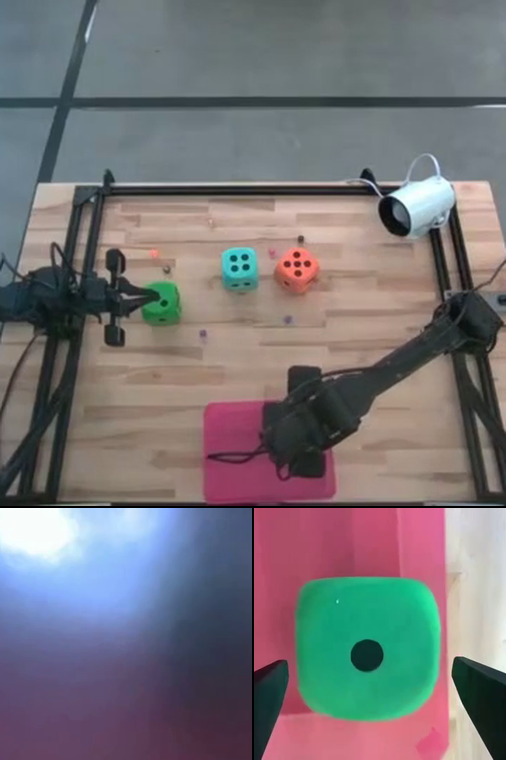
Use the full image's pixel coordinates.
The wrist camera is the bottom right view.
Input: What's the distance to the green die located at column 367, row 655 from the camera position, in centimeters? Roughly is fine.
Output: 12 cm
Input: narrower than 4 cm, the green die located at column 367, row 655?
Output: no
